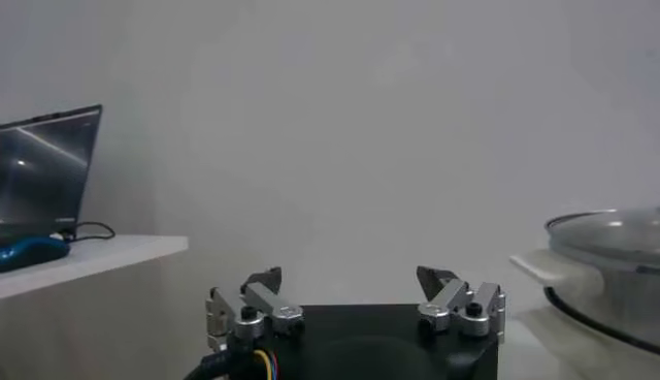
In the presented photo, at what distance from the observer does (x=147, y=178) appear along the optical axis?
738mm

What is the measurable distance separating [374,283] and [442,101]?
1.234 feet

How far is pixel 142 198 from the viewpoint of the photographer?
744 mm

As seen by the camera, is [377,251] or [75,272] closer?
[75,272]

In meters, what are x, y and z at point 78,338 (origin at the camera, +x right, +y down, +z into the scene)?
(-0.607, 0.345, 0.800)

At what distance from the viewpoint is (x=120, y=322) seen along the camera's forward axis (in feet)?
2.558

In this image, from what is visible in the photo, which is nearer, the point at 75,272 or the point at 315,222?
the point at 75,272

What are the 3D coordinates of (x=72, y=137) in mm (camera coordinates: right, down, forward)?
(-473, -100, 608)

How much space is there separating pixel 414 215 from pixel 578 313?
1.226 ft

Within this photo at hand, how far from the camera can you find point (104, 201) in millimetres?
760

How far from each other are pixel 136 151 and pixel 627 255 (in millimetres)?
825

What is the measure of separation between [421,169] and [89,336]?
0.853m

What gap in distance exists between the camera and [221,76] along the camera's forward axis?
27.34 inches

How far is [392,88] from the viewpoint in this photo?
646 millimetres

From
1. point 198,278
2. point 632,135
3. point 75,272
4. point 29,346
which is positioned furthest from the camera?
point 29,346

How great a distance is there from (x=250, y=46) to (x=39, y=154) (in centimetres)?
42.4

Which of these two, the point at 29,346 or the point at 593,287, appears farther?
the point at 29,346

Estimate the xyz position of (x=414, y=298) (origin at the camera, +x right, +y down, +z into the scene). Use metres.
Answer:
(0.161, 0.210, 0.674)

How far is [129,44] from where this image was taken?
0.723 m

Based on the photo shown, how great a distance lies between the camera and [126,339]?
78.1 centimetres

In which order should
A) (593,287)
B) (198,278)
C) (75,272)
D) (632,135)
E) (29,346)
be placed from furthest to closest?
(29,346) > (198,278) > (632,135) > (75,272) > (593,287)

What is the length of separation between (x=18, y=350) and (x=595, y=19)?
1.434 m

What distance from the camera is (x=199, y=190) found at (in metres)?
0.722
